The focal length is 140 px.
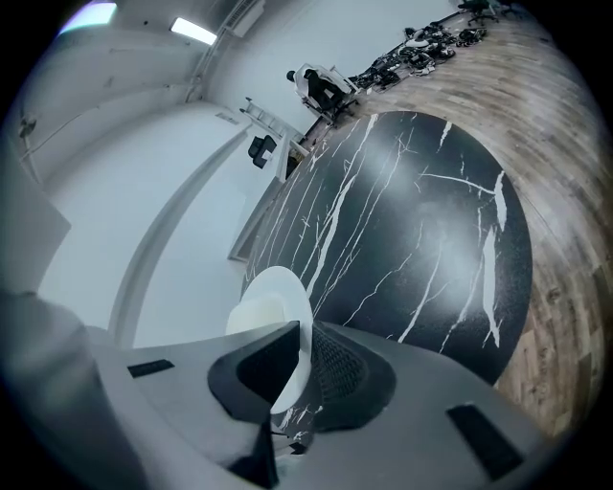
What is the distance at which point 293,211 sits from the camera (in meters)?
0.411

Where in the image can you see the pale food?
[254, 312]

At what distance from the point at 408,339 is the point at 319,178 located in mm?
365

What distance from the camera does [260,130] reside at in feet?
9.876

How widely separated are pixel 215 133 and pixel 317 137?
201.7cm

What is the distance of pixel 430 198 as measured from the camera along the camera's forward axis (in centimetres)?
12.4

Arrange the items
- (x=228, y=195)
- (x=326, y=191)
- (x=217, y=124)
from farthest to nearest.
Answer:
1. (x=217, y=124)
2. (x=228, y=195)
3. (x=326, y=191)

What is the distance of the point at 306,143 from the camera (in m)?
3.160

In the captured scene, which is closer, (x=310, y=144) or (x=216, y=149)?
(x=216, y=149)

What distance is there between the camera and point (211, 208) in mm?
1408

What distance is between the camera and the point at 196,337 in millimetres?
826

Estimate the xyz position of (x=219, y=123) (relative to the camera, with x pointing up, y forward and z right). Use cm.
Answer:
(243.5, 205.2, -169.6)

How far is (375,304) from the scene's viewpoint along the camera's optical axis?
0.142m

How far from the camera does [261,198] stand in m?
0.786

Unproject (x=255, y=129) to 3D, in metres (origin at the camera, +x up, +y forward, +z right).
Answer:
(2.953, 2.894, -1.274)

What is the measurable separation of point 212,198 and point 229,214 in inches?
11.65

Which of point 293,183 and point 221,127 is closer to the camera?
point 293,183

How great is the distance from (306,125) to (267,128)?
39.65 inches
